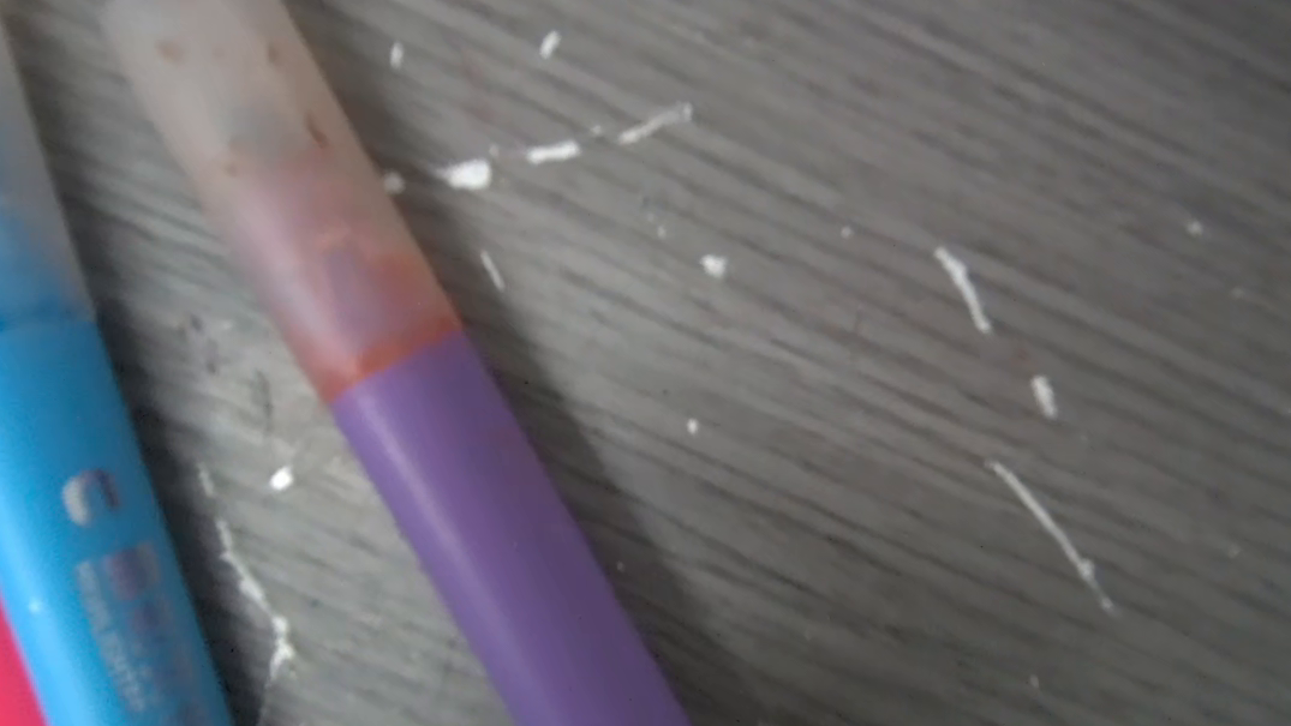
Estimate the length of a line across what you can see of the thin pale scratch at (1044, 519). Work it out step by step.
Physical size ≈ 2.1 cm
Opposite edges: (996, 459), (1116, 609)
Size in the image = √((1116 - 996)² + (609 - 459)²) = 192 px
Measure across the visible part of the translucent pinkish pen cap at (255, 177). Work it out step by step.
Physical size ≈ 1.5 cm
Opposite edges: (204, 206), (349, 125)
Size in the image = √((349 - 204)² + (206 - 125)²) = 166 px
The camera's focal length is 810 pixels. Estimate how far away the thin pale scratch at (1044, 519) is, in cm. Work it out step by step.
Distance from the camera = focal length · physical size / size in the image = 810 · 2.1 / 192 = 8.9 cm
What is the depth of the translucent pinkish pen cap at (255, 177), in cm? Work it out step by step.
Distance from the camera = focal length · physical size / size in the image = 810 · 1.5 / 166 = 7.3 cm
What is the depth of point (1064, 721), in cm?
9.1
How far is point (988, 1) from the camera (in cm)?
7.7
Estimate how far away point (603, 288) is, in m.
0.084
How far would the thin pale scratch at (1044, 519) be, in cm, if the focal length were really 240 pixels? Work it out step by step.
Distance from the camera = focal length · physical size / size in the image = 240 · 2.1 / 192 = 2.6 cm
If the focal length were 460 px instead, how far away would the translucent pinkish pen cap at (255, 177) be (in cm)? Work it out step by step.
Distance from the camera = focal length · physical size / size in the image = 460 · 1.5 / 166 = 4.2 cm
